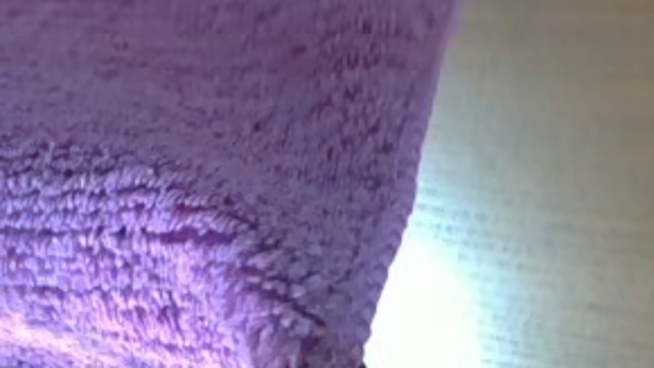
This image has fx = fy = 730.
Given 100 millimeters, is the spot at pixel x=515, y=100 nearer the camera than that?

no

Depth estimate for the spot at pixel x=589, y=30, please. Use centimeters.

20.6 centimeters or so.

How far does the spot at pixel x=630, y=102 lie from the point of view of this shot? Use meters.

Its depth is about 0.209 meters.

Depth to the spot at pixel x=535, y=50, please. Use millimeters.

Roughly 212 millimeters from the viewpoint.

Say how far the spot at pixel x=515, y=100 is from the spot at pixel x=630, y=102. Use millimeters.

About 32 millimeters, straight-line.

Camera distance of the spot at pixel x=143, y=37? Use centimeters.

Its depth is about 19.8 centimeters.

